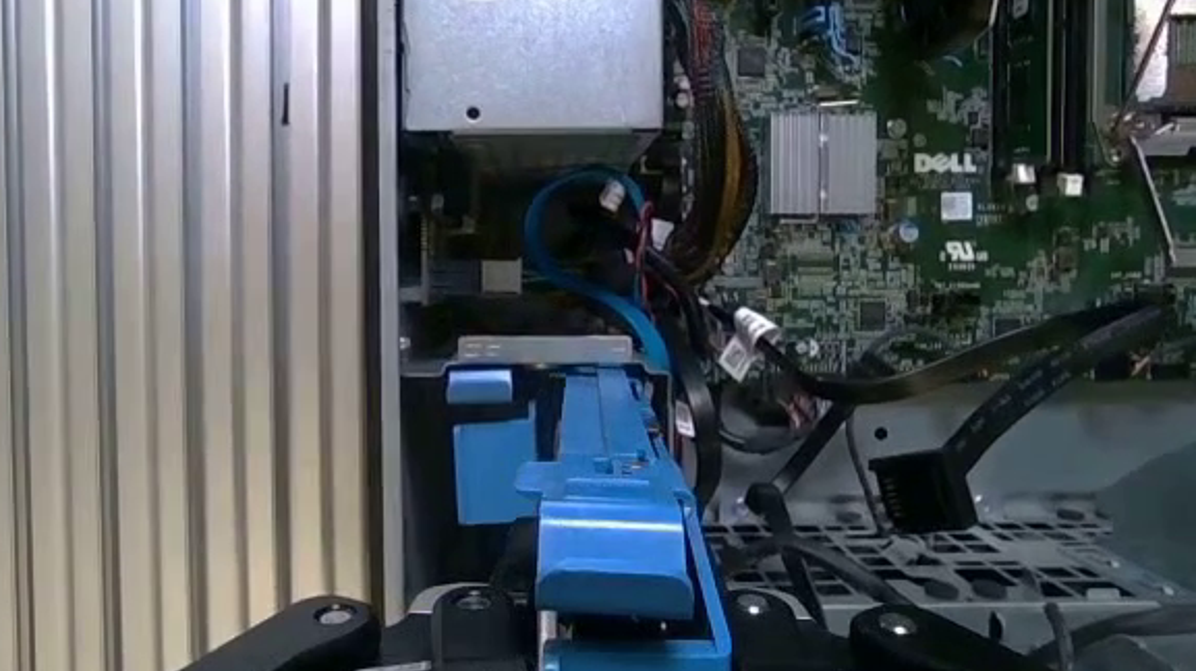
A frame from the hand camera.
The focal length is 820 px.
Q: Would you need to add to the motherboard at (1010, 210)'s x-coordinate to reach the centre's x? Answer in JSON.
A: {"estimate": "no"}
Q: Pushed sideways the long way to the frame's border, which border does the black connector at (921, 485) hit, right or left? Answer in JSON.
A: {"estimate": "left"}
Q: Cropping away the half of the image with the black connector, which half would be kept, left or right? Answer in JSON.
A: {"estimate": "left"}
